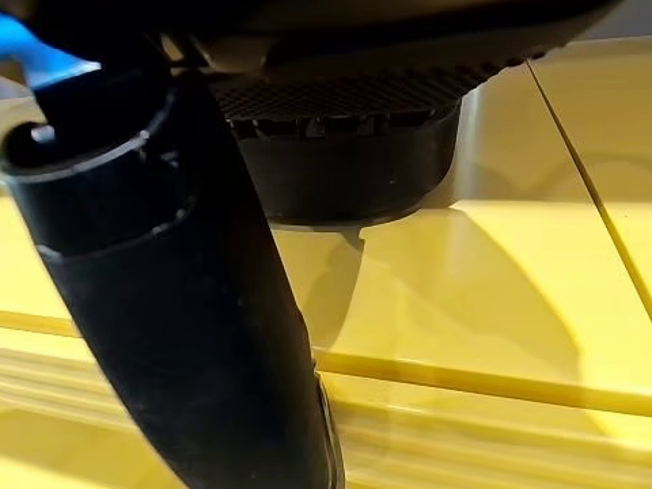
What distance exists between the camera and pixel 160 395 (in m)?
0.065

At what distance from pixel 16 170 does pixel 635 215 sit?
20.5 cm

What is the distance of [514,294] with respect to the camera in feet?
0.461

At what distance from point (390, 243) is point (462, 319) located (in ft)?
0.154

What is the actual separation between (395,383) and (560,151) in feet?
0.595

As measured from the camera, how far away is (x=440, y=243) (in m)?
0.166

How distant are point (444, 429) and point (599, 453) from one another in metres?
0.036

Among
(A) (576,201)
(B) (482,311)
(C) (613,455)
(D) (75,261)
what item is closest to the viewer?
(D) (75,261)

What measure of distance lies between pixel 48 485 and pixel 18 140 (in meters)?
0.671

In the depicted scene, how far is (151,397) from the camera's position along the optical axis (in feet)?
0.215

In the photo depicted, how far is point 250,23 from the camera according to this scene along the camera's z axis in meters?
0.050

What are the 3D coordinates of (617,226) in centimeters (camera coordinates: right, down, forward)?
(11.4, -0.7, 16.8)

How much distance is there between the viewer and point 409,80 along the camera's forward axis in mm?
75

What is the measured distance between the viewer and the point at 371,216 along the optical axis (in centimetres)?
17.8

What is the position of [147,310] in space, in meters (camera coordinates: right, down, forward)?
(-0.027, 0.010, 0.060)

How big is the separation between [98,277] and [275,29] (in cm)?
4.1

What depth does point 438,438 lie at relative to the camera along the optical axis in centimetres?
11.3

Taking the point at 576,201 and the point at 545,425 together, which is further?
the point at 576,201

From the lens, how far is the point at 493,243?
0.539 ft

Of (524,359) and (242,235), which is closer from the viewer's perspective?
(242,235)

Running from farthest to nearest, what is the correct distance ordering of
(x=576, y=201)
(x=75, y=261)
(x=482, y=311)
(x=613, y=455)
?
(x=576, y=201) → (x=482, y=311) → (x=613, y=455) → (x=75, y=261)

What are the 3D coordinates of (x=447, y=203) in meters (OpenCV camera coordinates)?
(0.056, -0.019, 0.194)

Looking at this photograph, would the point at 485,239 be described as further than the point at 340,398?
Yes
